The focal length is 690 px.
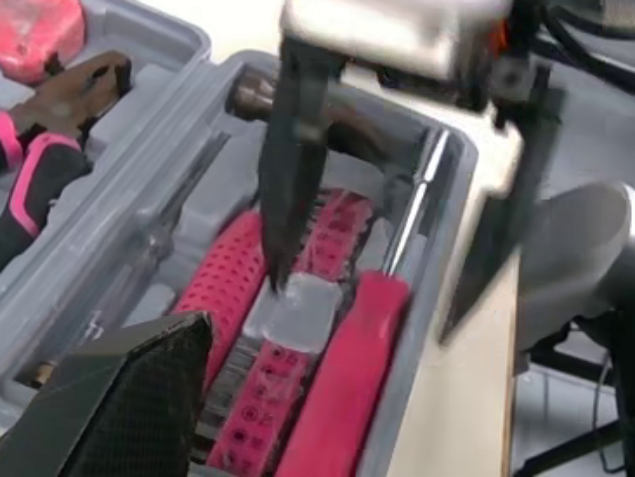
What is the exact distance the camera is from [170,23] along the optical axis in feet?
1.041

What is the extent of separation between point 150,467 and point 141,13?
0.279 m

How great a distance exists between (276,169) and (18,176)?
10.0cm

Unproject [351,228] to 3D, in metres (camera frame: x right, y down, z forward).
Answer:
(0.014, -0.004, 0.265)

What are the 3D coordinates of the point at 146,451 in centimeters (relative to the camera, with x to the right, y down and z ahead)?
(-1.9, 2.4, 7.7)

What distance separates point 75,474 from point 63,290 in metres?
0.168

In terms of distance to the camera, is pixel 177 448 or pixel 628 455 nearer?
pixel 177 448

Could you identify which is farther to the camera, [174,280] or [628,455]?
[628,455]

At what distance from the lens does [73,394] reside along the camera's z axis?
0.071 meters

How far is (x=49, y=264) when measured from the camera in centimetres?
22.6

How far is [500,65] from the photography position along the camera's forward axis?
0.167 m

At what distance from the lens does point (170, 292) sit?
0.238 m

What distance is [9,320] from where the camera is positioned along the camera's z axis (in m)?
0.211

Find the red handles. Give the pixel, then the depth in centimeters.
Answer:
[340, 405], 20.9 centimeters

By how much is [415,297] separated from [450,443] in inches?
2.14

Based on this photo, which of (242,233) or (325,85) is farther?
(242,233)

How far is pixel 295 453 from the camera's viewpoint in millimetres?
197

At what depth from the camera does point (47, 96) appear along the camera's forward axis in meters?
0.277
